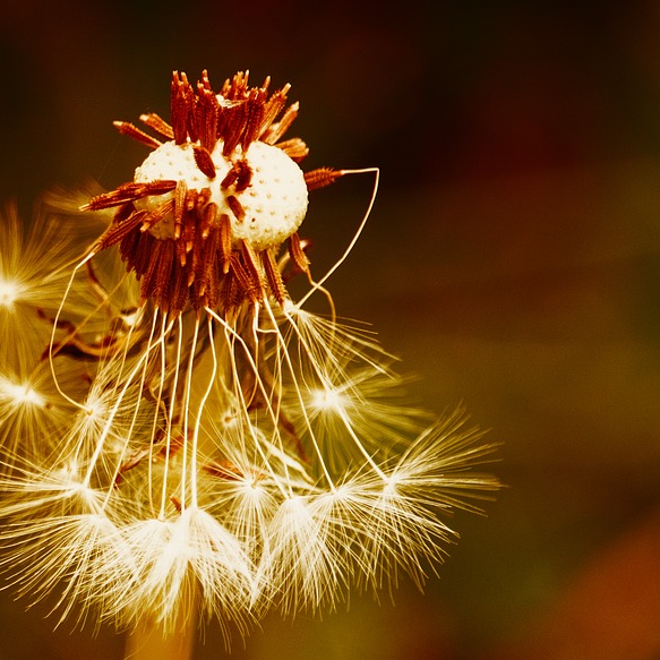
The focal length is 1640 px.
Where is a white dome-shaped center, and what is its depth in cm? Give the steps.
Pixel: (257, 200)
Edges: (138, 169), (307, 206)
Size in pixels = sqrt((307 - 138)^2 + (206 - 169)^2) = 173 px
Real size: about 1.0 cm
Depth = focal length * real size / size in pixels = 1640 * 1.0 / 173 = 9.5 cm
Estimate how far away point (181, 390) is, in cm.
10.5
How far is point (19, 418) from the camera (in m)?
0.116
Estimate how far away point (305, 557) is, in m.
0.106
